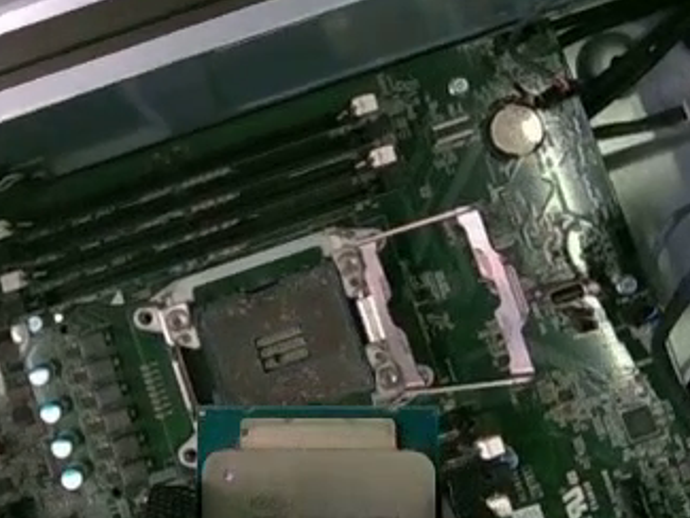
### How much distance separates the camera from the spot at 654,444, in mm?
343 millimetres.

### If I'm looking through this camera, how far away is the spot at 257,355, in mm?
328 millimetres.

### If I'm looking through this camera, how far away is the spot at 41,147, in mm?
288 millimetres.

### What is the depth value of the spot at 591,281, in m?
0.335 metres.

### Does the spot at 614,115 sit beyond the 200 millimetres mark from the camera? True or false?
True.

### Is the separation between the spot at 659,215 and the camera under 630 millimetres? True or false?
True.

